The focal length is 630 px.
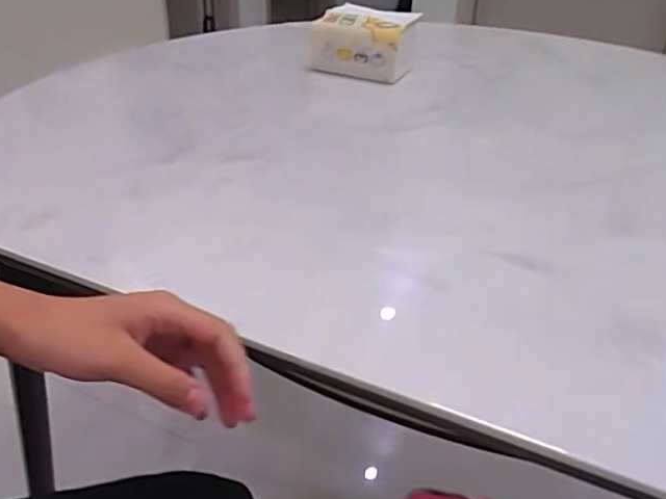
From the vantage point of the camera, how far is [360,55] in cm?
92.5

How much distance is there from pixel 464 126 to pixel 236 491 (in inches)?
20.00

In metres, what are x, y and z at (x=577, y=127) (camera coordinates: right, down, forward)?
(0.314, -0.157, 0.805)

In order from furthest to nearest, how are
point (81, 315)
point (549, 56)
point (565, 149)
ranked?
1. point (549, 56)
2. point (565, 149)
3. point (81, 315)

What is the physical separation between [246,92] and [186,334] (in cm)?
57.6

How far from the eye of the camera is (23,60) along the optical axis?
172.6cm

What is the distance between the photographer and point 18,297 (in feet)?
1.297

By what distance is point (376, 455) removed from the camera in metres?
1.293

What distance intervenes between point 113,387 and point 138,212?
816 millimetres

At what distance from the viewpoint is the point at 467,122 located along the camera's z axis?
80.8cm

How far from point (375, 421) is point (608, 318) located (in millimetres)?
854

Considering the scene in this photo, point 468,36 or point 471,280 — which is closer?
point 471,280

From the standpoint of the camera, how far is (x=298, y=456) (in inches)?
51.15

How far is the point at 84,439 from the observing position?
1327mm

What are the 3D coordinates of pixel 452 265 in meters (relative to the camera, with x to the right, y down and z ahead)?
(0.102, 0.013, 0.539)

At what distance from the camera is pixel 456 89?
2.779 feet

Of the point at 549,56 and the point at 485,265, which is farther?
the point at 549,56

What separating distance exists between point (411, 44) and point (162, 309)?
0.683 metres

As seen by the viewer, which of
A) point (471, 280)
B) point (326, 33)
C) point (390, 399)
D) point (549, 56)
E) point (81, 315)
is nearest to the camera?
point (81, 315)

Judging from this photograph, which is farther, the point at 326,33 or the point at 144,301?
the point at 326,33

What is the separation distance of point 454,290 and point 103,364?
0.912ft

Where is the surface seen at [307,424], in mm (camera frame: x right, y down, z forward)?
(-51, 358, 1307)

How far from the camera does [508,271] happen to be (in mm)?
530
